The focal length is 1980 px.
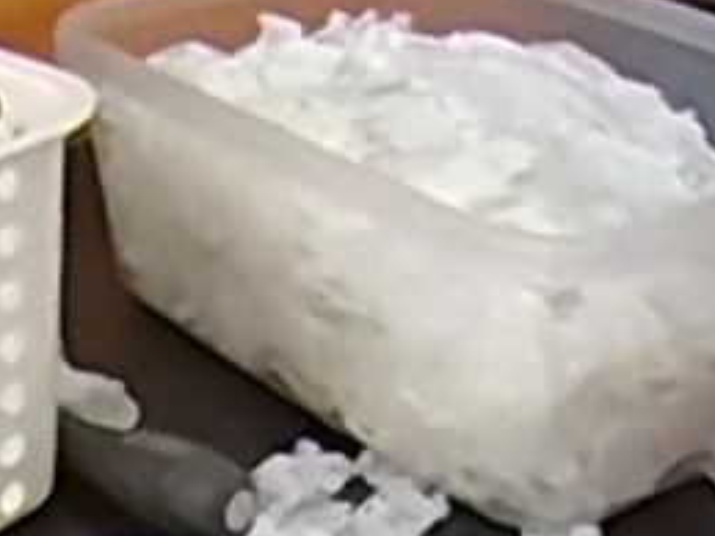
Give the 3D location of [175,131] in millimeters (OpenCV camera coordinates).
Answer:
(-52, -39, 572)

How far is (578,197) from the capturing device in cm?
54.6

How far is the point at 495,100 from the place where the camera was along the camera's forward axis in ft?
1.93

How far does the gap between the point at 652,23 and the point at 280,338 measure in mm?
165

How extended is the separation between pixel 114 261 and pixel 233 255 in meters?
0.09

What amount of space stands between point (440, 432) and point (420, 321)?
0.03 m

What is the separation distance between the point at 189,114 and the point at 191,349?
0.262 ft

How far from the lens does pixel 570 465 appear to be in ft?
1.65

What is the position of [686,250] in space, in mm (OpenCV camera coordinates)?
(91, -5, 547)

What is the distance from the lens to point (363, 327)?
1.740 feet

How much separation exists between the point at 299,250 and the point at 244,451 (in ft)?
0.24

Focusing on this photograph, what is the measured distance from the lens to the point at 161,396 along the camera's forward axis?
606mm

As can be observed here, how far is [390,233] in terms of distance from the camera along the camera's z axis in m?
0.51

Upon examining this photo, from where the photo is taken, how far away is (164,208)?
0.59 meters

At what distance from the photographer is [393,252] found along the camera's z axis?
0.51m

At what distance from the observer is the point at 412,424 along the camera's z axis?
1.728 feet

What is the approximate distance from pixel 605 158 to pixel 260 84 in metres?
0.11

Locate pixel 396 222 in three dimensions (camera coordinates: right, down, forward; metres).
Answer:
(0.010, -0.011, 0.497)
